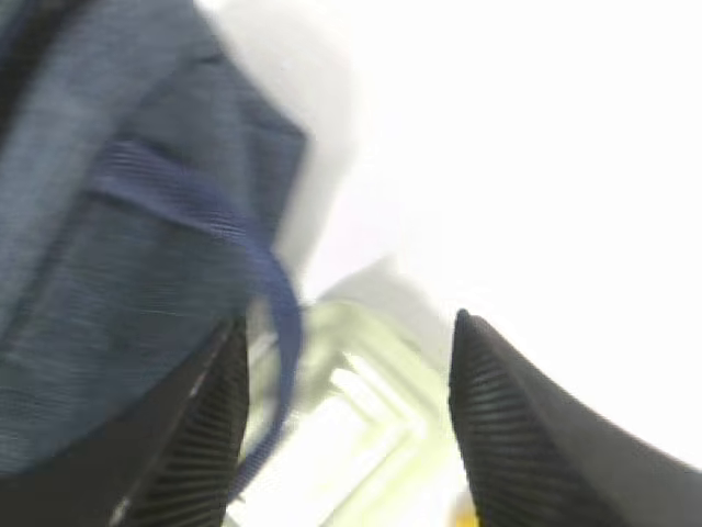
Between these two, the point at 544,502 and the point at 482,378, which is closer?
the point at 544,502

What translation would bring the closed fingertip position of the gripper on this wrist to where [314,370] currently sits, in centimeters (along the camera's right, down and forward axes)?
(-2.2, 4.9, 19.3)

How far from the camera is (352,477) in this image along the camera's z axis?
31.1 cm

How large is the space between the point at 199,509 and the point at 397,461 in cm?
24.3

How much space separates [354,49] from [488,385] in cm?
27.4

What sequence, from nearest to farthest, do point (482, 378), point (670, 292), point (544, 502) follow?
1. point (544, 502)
2. point (482, 378)
3. point (670, 292)

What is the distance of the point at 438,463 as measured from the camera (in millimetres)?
305

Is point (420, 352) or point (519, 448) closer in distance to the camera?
point (519, 448)

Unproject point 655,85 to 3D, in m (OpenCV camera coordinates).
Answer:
(0.163, -0.085, 0.293)

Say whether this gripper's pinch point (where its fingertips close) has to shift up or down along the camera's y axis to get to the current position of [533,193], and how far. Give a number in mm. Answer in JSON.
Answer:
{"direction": "up", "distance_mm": 53}

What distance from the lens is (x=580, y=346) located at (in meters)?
0.29

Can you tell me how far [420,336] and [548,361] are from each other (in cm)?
7.1

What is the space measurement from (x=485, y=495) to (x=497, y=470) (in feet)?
0.04

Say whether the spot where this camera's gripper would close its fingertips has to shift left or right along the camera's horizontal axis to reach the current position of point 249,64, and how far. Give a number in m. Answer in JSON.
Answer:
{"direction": "left", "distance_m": 0.065}

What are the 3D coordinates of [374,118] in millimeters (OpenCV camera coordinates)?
(12, -75, 322)

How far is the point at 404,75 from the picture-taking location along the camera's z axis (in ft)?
1.05

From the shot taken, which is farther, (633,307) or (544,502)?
(633,307)

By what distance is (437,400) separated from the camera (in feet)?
1.00

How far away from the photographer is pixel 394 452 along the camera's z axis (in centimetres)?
30.9

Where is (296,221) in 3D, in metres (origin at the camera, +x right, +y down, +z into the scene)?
(-0.035, -0.014, 0.329)

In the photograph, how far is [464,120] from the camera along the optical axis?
0.31 metres

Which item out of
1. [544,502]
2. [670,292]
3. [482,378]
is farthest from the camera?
[670,292]

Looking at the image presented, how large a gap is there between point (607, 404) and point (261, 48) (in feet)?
0.95

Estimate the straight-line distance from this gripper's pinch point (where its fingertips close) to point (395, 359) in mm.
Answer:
195

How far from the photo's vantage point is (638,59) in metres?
0.29

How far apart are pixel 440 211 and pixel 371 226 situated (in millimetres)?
41

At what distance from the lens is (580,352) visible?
294mm
